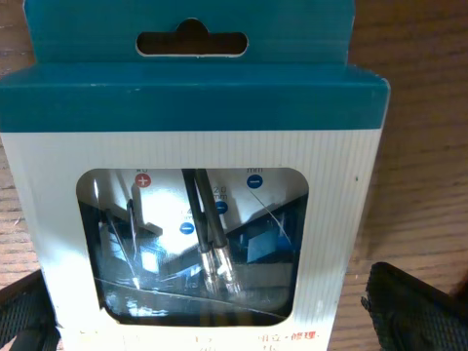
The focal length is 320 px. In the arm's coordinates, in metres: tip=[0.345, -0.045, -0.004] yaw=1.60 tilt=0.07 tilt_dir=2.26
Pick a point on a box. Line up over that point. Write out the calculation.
Box: at (186, 127)
Going straight down, the gripper lands at: (211, 290)
Offset right in the image ≈ -0.005 m
Offset up in the image ≈ 0.053 m
Image right, in the arm's axes = (cos(yaw), sin(yaw)) = (cos(1.60), sin(1.60)) = (-0.029, 1.000)
Image up, in the arm's axes = (-sin(yaw), cos(yaw)) = (-1.000, -0.029)
Move = offset right × image right + offset up × image up = -0.005 × (-0.029, 1.000) + 0.053 × (-1.000, -0.029) = (-0.053, -0.007) m
New position = tip + move = (0.345, -0.045) + (-0.053, -0.007) = (0.292, -0.052) m
Length of the move = √((-0.053)² + (-0.007)²) = 0.053 m
Lined up already (within 0.02 m)? 0.053 ≥ 0.02, so no
